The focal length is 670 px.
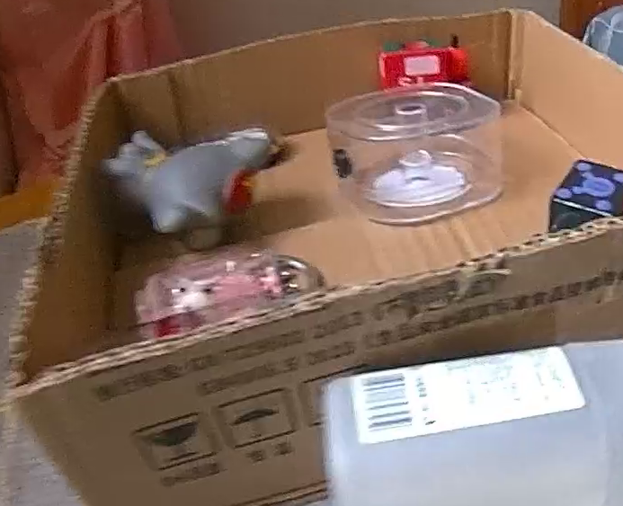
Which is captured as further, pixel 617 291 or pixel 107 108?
pixel 107 108

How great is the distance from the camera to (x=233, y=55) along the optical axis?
37.2 centimetres

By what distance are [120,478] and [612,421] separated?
13.8 centimetres

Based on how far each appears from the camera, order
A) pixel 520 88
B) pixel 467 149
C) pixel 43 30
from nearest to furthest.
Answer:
pixel 467 149, pixel 520 88, pixel 43 30

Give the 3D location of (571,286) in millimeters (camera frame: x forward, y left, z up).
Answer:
(179, -73, -8)

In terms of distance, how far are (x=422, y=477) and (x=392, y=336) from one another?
4.2cm

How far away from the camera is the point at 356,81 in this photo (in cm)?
39.1

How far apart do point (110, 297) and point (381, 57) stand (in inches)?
7.55

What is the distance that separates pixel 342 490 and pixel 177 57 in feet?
2.912

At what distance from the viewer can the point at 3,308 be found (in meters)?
0.322

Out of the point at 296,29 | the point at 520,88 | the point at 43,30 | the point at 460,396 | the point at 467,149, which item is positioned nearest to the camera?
the point at 460,396

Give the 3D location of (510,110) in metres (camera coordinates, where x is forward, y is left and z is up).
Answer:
(0.393, -0.117, 0.090)

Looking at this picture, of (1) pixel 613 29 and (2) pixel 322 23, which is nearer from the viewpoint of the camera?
(1) pixel 613 29

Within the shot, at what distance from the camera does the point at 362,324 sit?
172mm

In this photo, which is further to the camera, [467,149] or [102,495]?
[467,149]

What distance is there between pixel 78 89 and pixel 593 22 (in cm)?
79.4

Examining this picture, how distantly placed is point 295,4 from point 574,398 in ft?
3.577

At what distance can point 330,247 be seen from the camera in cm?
28.7

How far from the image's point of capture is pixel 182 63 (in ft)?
1.210

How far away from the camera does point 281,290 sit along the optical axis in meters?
0.240

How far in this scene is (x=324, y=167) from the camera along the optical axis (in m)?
0.357

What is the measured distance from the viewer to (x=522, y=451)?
148 mm

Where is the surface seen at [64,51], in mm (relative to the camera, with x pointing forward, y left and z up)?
(794, 323, 263)
